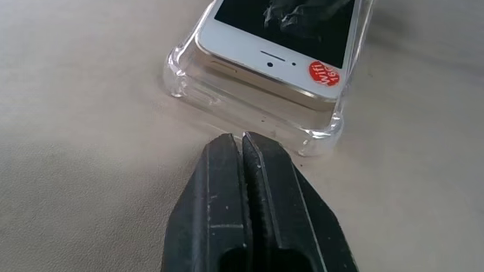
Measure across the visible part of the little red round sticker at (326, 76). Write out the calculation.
Physical span ≈ 1.0 cm
Endpoints: (309, 67), (337, 82)
Span in pixels = √((337 − 309)² + (82 − 67)²) = 32 px
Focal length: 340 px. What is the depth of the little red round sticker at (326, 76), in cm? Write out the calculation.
Depth = focal length × physical span / span in pixels = 340 × 1.0 / 32 = 10.6 cm
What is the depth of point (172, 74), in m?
0.116
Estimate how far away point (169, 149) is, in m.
0.102
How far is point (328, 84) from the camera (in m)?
0.110
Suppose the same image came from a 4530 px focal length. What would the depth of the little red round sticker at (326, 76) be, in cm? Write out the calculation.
Depth = focal length × physical span / span in pixels = 4530 × 1.0 / 32 = 141.6 cm
